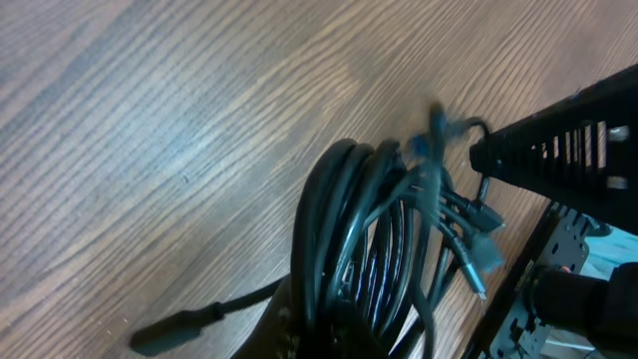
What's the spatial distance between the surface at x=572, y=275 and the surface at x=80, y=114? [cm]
Approx. 47.9 cm.
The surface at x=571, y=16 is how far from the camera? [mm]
Approx. 487 mm.
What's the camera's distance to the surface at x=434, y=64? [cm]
Approx. 38.1 cm.
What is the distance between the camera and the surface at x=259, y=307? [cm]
Approx. 28.9 cm.
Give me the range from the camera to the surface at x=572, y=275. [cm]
Approx. 33.2 cm.
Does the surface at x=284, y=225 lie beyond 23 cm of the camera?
Yes.
